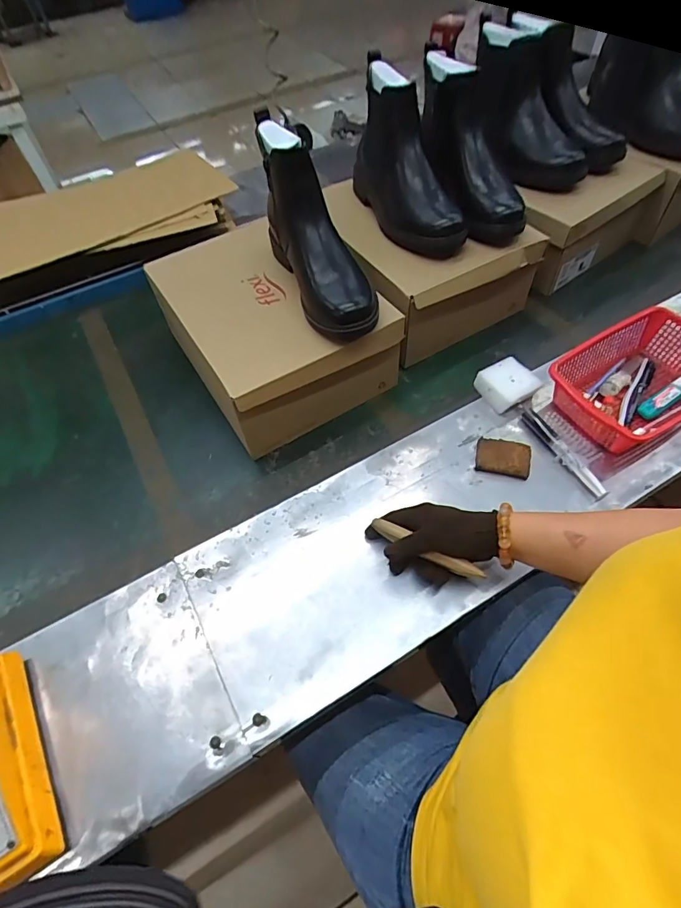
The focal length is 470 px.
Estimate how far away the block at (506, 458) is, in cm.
60.1
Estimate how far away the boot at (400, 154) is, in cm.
67.1
